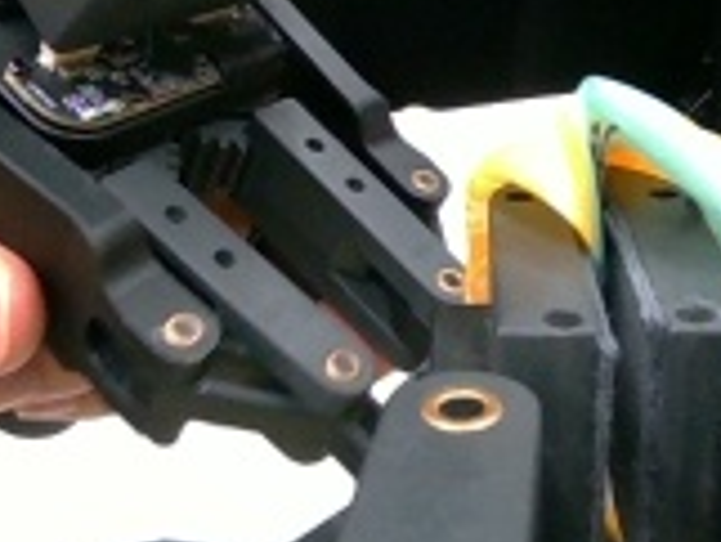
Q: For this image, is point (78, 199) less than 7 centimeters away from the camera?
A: No.
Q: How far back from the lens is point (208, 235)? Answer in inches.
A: About 6.0 inches.
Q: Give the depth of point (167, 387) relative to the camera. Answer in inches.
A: That's 5.7 inches.
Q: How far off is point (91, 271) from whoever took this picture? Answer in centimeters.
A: Somewhere near 14.4 centimeters.
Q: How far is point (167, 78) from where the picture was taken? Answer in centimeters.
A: The camera is 16.0 centimeters from point (167, 78).
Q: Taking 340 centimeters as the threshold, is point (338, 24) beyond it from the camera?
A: No.
